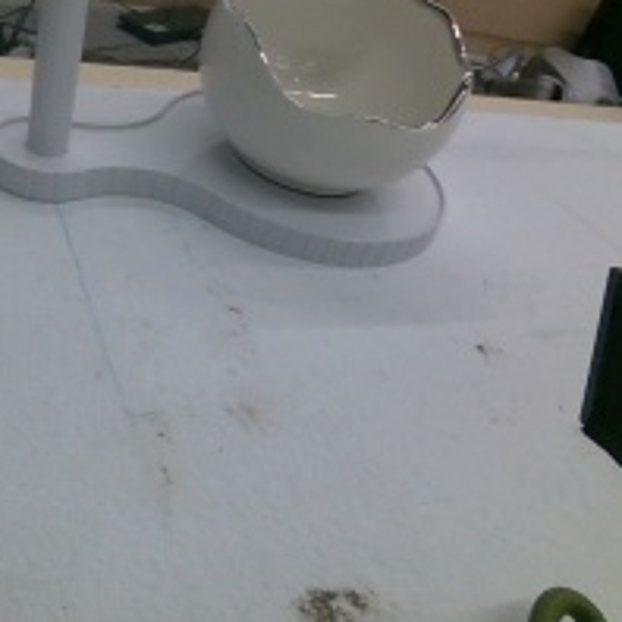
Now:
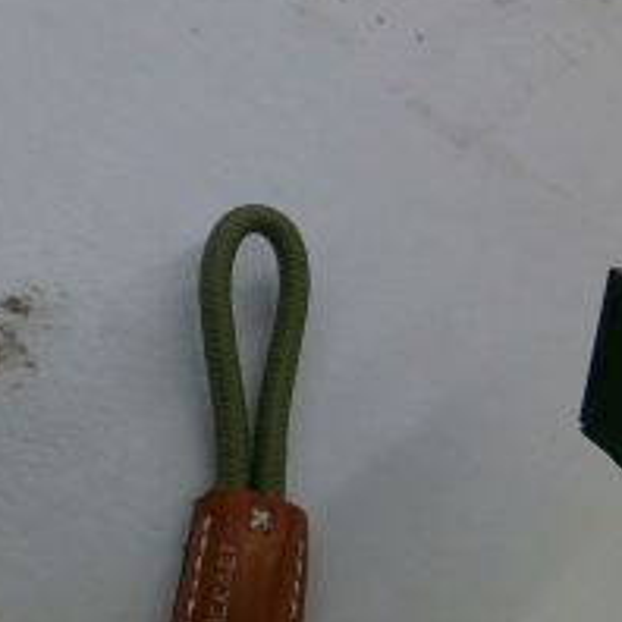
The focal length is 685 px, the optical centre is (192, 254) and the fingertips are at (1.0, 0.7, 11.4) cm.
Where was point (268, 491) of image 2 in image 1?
out of view
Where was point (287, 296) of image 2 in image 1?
out of view
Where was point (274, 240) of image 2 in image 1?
out of view
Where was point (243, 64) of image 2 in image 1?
[533, 461]
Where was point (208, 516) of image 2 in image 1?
out of view
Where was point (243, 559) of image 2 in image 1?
out of view
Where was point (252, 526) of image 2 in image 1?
out of view
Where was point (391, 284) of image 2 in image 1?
out of view
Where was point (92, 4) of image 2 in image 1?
[415, 373]
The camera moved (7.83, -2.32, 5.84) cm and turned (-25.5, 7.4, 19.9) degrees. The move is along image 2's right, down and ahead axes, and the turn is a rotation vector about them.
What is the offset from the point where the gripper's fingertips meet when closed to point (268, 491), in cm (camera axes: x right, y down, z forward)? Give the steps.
In image 1: out of view, so can't triangulate
Depth by eye ~ 13.8 cm
Right of the camera = (x - centre x) * depth / focal length = (268 - 192) * 13.8 / 685 = 1.5 cm
Down from the camera = (y - centre y) * depth / focal length = (491 - 254) * 13.8 / 685 = 4.8 cm
Offset = (right, down, depth) - fingertips = (1.5, 4.8, 13.8) - (1.0, 0.7, 11.4) = (0.5, 4.1, 2.4) cm
Would closing now pinch that exact spot? no
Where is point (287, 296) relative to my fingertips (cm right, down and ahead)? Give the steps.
In image 1: out of view, so can't triangulate
Depth by eye ~ 15.9 cm
Right of the camera = (x - centre x) * depth / focal length = (287 - 192) * 15.9 / 685 = 2.2 cm
Down from the camera = (y - centre y) * depth / focal length = (296 - 254) * 15.9 / 685 = 1.0 cm
Offset = (right, down, depth) - fingertips = (2.2, 1.0, 15.9) - (1.0, 0.7, 11.4) = (1.2, 0.3, 4.5) cm
Would closing now pinch that exact spot? no
